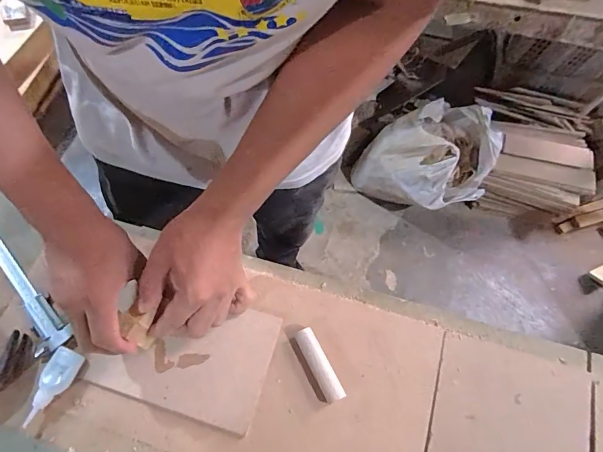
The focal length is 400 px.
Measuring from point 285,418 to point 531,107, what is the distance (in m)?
1.271

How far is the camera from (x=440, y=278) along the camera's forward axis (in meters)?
1.311

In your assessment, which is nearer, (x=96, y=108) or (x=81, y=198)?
(x=81, y=198)

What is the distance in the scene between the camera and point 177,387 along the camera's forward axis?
15.87 inches

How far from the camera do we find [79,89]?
50.5cm

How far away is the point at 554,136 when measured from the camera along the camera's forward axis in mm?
1270

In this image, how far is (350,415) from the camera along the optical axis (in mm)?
398

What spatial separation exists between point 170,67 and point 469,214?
1.255 meters

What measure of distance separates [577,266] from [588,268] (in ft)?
0.119

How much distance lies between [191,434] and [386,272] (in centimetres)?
100.4

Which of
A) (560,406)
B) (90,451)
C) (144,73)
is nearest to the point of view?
(144,73)

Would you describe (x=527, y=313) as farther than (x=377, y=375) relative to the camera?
Yes

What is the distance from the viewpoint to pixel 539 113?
1279mm

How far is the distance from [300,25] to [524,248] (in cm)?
130.9

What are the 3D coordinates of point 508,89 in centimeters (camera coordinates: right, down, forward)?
(64.3, -42.2, 131.7)

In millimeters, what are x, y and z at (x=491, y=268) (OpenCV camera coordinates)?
(603, 140, 1311)

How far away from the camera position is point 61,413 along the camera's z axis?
38.8 cm

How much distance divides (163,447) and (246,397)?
9.6cm

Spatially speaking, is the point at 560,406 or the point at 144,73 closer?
the point at 144,73

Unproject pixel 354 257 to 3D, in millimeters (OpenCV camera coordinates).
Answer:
(172, 108, 1331)

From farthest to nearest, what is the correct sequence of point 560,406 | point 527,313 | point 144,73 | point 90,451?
point 527,313, point 560,406, point 90,451, point 144,73

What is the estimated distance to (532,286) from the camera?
131.5cm

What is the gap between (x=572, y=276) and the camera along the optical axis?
4.295 feet
